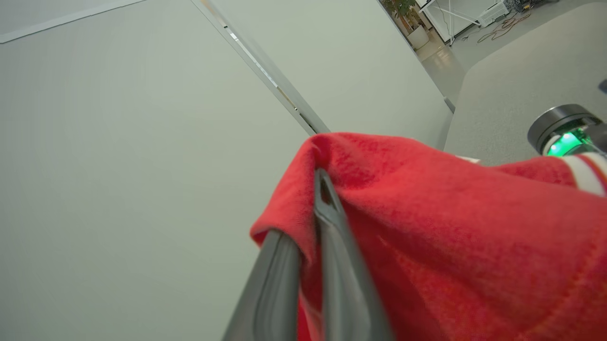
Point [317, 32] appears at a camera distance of 918 millimetres.
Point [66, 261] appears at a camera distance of 361 millimetres.
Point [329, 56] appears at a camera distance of 913 millimetres.
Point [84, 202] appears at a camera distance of 394 millimetres.
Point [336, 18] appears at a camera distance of 1013 millimetres.
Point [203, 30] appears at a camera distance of 640 millimetres.
